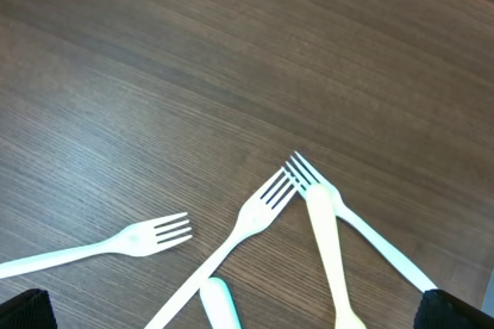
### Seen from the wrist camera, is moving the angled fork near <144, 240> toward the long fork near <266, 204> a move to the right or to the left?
right

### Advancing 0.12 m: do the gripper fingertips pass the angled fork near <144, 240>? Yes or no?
No.

